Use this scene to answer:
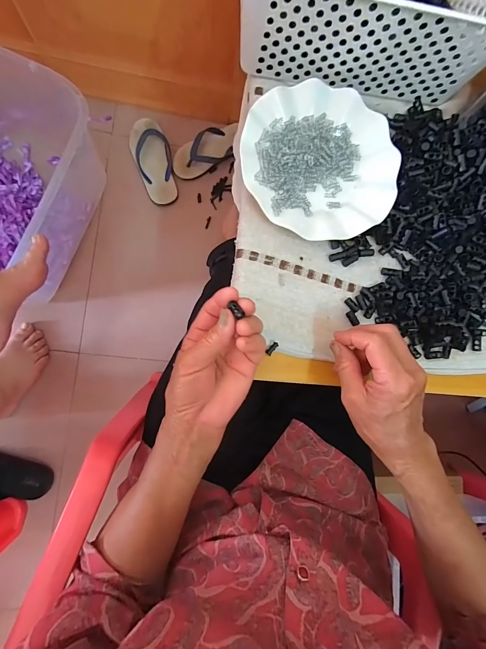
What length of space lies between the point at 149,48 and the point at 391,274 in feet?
2.51

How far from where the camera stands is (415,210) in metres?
0.36

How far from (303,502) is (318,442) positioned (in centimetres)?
7.6

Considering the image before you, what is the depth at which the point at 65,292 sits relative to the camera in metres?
0.78

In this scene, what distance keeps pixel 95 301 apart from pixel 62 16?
23.61 inches

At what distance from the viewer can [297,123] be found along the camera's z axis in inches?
14.38

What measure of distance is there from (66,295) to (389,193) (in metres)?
0.74

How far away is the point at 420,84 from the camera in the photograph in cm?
36.5

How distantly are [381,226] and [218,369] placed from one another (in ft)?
0.82

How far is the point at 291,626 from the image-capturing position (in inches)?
10.18

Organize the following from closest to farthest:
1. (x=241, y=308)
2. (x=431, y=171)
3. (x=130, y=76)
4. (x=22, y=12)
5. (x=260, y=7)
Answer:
(x=241, y=308), (x=260, y=7), (x=431, y=171), (x=22, y=12), (x=130, y=76)

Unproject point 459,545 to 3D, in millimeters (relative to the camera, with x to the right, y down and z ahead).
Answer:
(202, 206, 289)

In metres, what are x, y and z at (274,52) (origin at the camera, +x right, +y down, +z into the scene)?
(0.034, -0.295, 0.337)

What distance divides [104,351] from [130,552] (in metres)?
0.62

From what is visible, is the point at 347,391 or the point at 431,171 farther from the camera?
the point at 431,171

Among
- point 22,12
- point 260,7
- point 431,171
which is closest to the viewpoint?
point 260,7

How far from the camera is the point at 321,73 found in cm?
35.9

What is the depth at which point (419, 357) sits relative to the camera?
367 mm

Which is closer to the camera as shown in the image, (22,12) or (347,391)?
(347,391)

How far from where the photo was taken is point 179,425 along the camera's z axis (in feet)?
0.94

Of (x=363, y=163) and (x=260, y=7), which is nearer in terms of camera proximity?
(x=260, y=7)

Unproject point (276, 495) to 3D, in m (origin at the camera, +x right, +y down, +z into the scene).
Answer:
(0.042, 0.216, 0.392)

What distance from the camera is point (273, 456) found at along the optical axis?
0.42 metres
